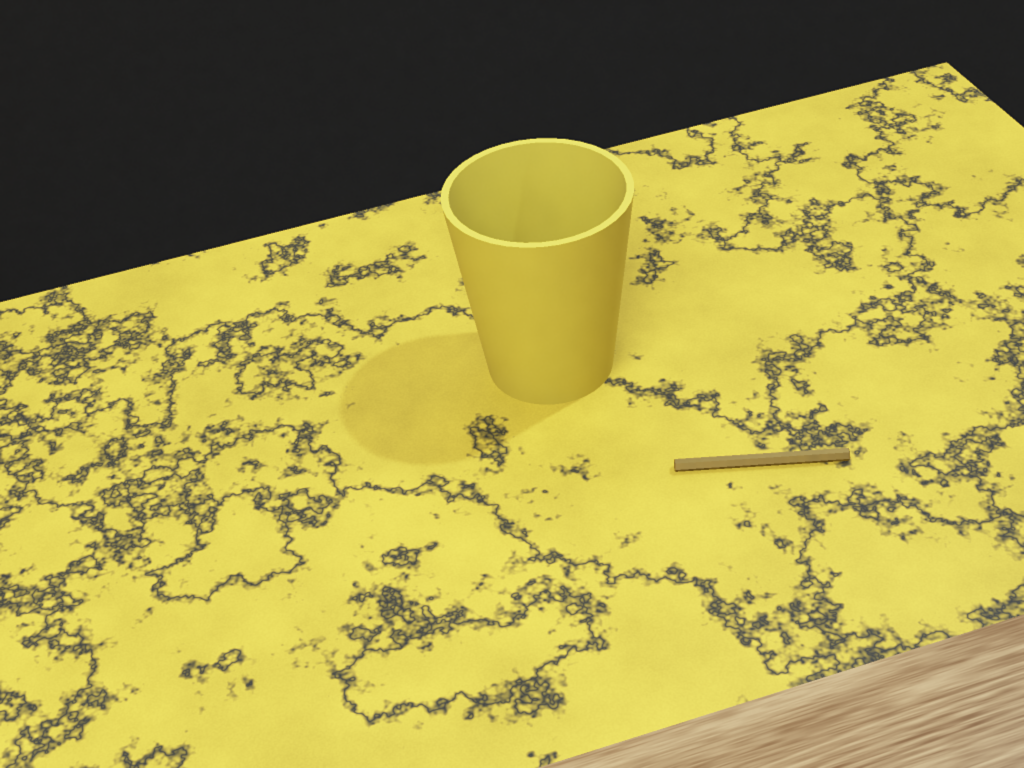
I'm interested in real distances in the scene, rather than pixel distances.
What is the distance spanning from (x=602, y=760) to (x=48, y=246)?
6.831ft

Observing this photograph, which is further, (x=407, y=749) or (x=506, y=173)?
(x=506, y=173)

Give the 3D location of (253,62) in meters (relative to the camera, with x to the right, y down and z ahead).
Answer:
(-0.469, -0.583, 2.815)

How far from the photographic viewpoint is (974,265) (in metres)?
0.689

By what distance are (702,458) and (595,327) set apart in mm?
67

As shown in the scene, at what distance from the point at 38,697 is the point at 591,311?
9.80 inches

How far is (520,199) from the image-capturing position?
0.642 meters

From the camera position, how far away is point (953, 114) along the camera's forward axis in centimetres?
78.3

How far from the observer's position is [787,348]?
0.656m

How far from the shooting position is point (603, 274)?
598 millimetres

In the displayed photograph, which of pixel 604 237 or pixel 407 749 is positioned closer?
pixel 407 749

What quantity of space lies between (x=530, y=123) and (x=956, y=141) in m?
1.854

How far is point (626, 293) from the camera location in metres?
0.693

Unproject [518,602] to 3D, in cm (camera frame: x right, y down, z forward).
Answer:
(0.2, 7.9, 56.0)

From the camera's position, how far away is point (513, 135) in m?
2.558

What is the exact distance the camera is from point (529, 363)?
0.623 meters

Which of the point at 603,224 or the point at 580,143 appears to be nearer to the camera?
the point at 603,224

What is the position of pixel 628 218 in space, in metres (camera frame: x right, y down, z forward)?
(0.045, -0.064, 0.597)

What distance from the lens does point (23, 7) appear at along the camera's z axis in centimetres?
305.8

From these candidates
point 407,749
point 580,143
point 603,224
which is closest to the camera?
point 407,749

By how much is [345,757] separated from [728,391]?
225mm

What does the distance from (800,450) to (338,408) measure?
19.0 centimetres

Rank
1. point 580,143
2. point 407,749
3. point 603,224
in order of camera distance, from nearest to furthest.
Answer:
point 407,749 → point 603,224 → point 580,143
